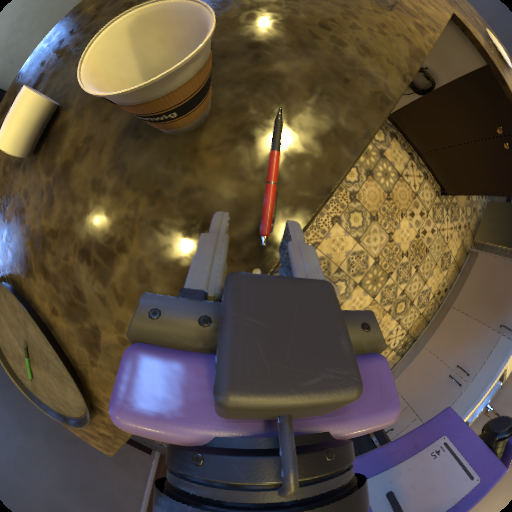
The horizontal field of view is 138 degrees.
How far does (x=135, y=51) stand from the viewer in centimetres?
9.2

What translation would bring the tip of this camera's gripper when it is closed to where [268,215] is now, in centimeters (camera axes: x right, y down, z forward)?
(1.2, -1.9, 3.2)

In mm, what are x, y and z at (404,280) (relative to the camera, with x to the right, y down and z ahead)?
(1110, 183, 1320)

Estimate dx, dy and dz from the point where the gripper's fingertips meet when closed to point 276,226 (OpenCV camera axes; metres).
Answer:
(0.020, -0.010, 0.045)

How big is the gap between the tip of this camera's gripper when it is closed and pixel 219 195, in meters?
0.06

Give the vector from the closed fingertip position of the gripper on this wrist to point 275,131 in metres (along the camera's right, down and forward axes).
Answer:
(0.019, -0.098, 0.018)

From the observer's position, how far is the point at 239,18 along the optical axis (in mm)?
146

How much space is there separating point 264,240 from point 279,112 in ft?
0.42

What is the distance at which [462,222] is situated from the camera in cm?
128.0

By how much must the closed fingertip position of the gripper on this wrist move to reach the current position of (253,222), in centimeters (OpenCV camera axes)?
(-0.2, -1.4, 4.2)

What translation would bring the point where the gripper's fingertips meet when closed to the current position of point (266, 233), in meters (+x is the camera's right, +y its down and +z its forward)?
(0.010, -0.002, 0.035)

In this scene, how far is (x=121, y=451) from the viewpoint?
1.29m

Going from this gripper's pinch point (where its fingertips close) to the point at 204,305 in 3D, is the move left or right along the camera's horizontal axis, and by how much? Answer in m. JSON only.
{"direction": "left", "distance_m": 0.018}

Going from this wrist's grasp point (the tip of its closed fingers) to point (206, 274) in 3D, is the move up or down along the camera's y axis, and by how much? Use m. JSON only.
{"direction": "down", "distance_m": 0.026}

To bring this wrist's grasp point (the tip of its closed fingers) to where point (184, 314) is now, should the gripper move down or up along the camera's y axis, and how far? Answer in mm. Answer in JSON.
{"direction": "down", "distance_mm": 38}

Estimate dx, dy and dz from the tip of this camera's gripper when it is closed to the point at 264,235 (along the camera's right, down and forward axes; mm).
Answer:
(8, -1, 36)

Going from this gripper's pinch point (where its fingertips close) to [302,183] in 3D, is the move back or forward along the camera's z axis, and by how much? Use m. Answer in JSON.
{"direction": "forward", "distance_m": 0.038}

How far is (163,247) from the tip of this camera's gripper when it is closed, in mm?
100
